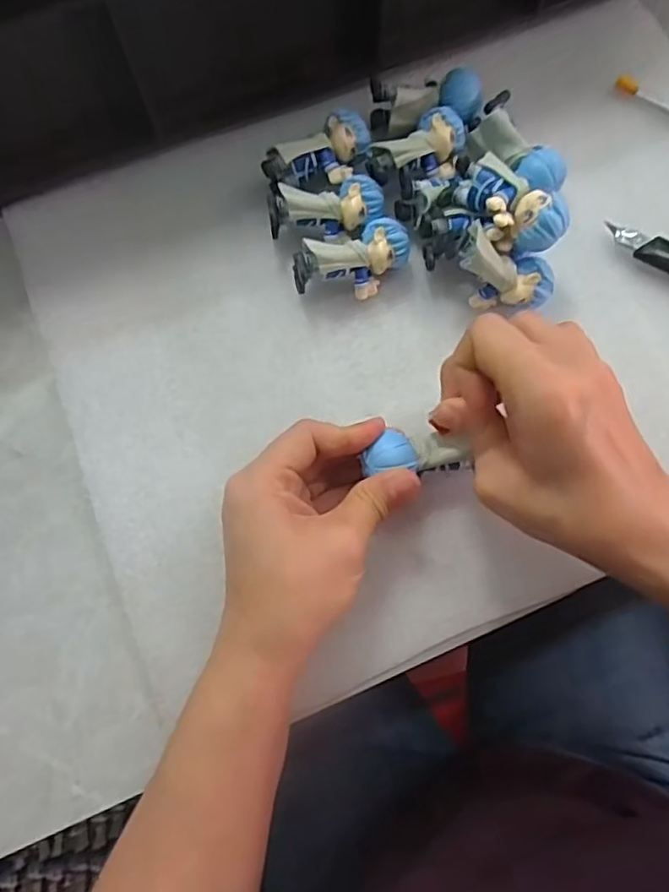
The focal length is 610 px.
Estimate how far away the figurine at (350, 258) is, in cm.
32.1
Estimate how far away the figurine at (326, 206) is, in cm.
32.9
